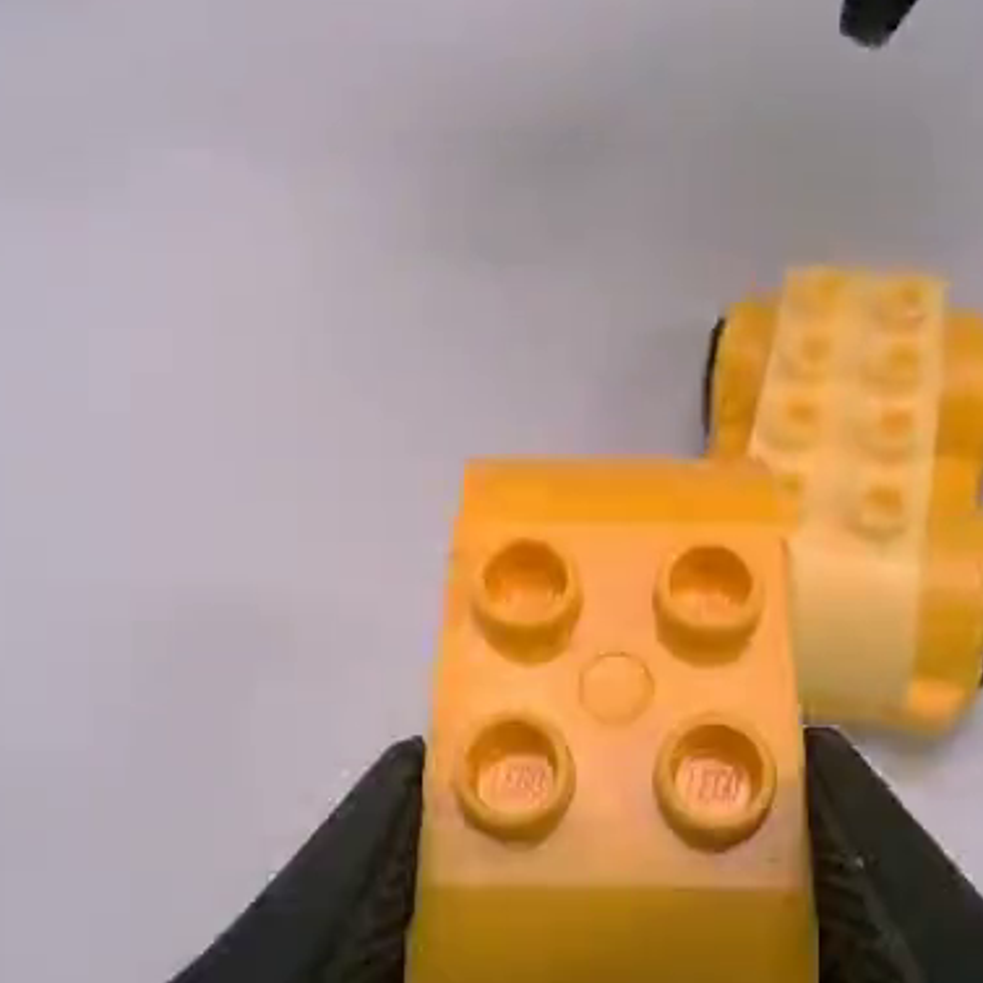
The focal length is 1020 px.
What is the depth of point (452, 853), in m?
0.075
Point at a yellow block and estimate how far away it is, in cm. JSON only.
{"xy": [616, 840], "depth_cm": 8.0}
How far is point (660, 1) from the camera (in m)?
0.358
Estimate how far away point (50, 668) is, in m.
0.216
